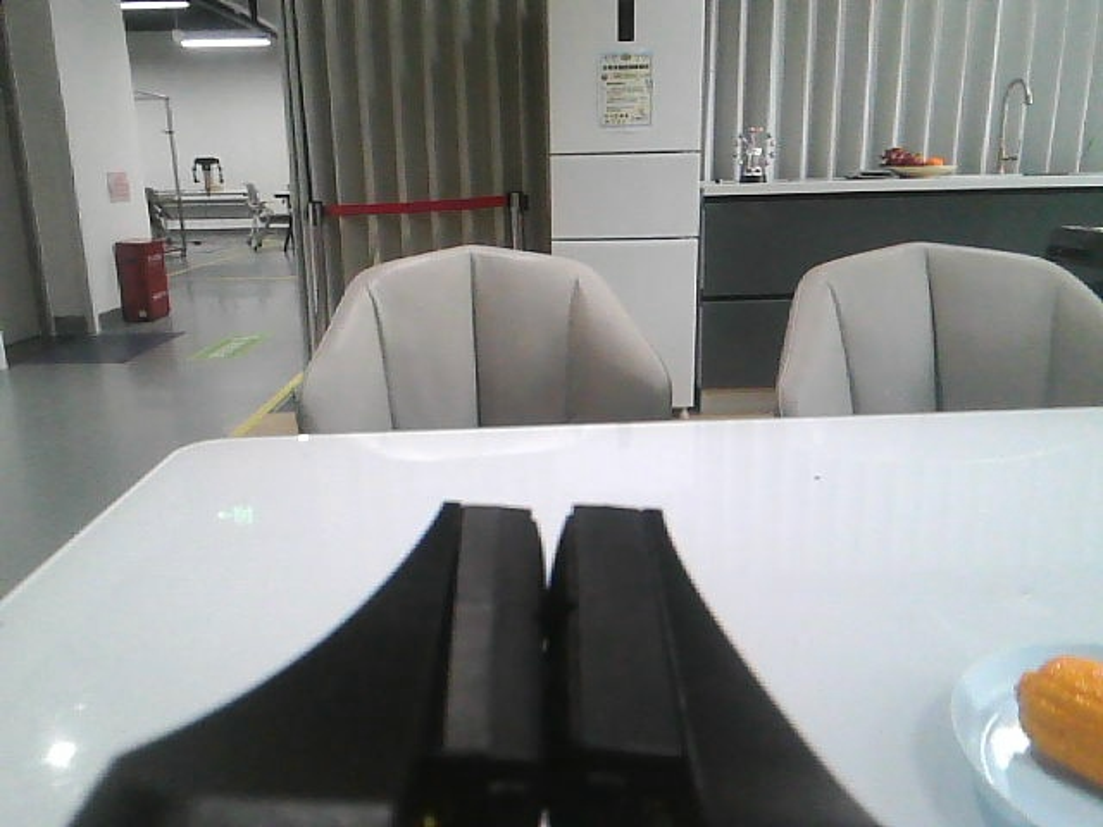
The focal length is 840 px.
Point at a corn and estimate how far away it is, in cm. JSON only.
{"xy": [1062, 693], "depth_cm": 38.8}
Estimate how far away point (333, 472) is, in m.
0.806
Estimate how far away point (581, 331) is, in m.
1.156
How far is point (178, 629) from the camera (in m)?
0.533
